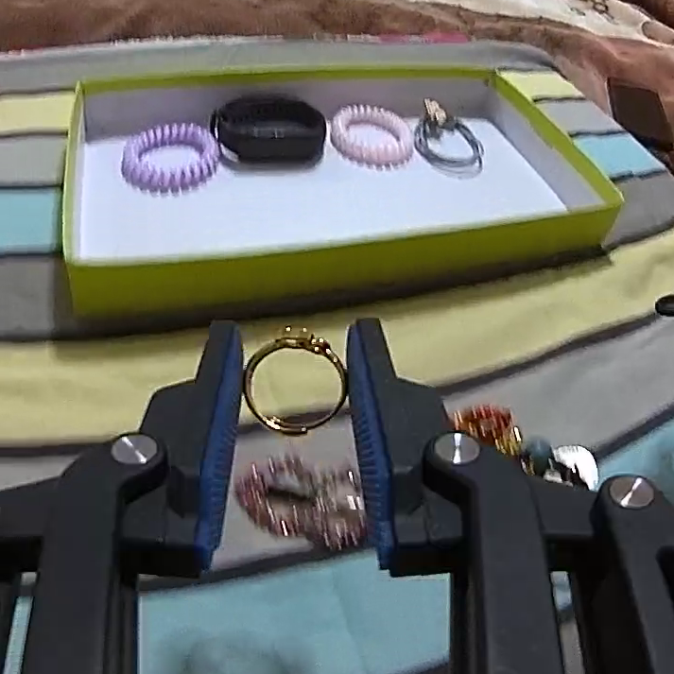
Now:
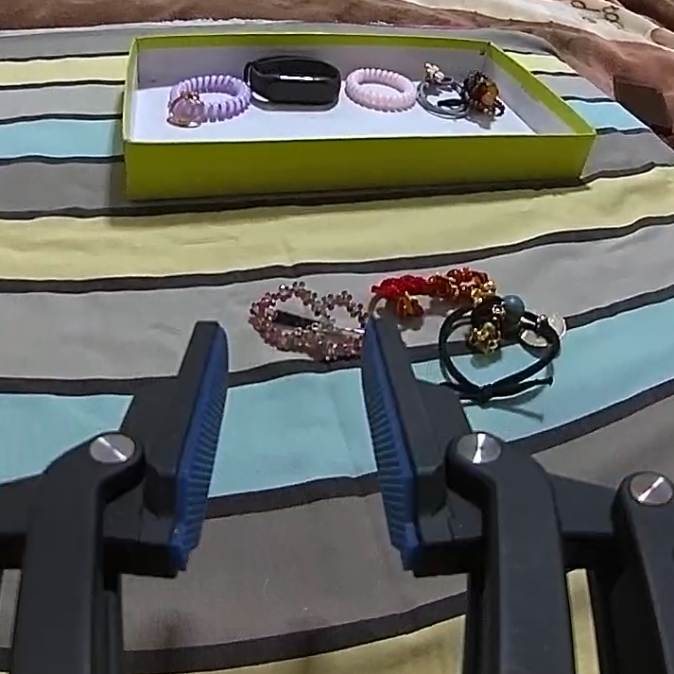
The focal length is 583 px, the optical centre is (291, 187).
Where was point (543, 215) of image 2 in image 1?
[566, 308]
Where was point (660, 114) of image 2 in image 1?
[658, 125]
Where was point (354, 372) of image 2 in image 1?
[362, 558]
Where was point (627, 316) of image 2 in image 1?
[658, 433]
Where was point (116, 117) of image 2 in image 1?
[59, 187]
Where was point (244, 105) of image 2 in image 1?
[212, 167]
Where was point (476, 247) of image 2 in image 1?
[495, 363]
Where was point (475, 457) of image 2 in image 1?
on the gripper
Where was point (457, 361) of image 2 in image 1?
hidden
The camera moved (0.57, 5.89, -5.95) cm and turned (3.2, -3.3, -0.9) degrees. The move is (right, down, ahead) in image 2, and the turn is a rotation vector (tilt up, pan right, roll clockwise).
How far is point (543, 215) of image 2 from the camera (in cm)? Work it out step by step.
Match in image 1: (566, 308)
Lens distortion: too large to triangulate
Depth: about 30.2 cm
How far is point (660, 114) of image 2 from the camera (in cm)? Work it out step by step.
Match in image 1: (658, 125)
Lens distortion: too large to triangulate
Depth: about 63.3 cm
